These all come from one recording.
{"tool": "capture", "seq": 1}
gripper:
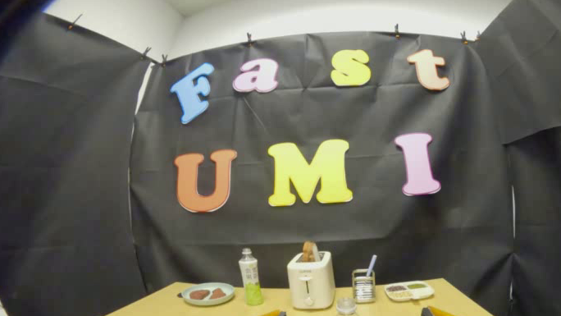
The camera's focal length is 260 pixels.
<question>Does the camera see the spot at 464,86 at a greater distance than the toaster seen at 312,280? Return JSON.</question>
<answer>{"estimate": true}</answer>
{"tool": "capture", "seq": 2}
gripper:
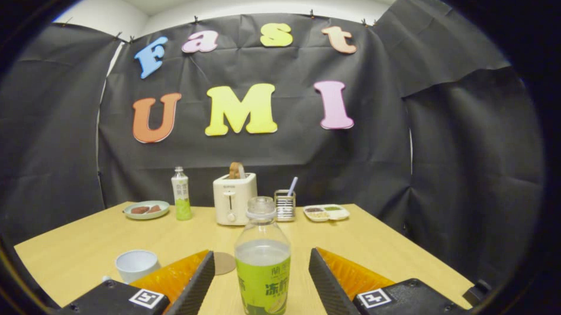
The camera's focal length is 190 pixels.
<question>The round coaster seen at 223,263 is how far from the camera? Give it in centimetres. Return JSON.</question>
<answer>{"estimate_cm": 33.4}</answer>
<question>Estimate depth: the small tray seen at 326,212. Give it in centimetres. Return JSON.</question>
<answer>{"estimate_cm": 62.5}</answer>
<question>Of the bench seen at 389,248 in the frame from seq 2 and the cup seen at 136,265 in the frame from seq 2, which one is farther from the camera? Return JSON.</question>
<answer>{"estimate": "bench"}</answer>
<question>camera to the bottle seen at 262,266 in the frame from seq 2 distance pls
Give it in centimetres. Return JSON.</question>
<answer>{"estimate_cm": 15.4}</answer>
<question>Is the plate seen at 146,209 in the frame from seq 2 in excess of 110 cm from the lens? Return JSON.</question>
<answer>{"estimate": false}</answer>
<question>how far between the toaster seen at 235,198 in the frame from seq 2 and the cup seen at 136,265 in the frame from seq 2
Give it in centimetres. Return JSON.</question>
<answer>{"estimate_cm": 39.9}</answer>
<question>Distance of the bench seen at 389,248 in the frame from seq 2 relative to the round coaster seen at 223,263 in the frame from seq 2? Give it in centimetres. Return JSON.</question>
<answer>{"estimate_cm": 38.8}</answer>
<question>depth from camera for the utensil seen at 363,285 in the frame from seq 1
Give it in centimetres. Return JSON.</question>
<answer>{"estimate_cm": 70.1}</answer>
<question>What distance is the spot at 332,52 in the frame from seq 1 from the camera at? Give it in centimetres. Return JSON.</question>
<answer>{"estimate_cm": 123.5}</answer>
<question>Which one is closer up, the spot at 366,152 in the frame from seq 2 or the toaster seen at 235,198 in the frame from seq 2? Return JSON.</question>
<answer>{"estimate": "toaster seen at 235,198 in the frame from seq 2"}</answer>
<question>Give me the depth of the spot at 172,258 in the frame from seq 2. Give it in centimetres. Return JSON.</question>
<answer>{"estimate_cm": 31.8}</answer>
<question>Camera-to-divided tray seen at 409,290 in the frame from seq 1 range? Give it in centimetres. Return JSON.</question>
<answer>{"estimate_cm": 65.6}</answer>
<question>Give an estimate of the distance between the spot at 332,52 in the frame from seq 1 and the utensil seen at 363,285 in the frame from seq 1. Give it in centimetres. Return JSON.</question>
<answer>{"estimate_cm": 120.5}</answer>
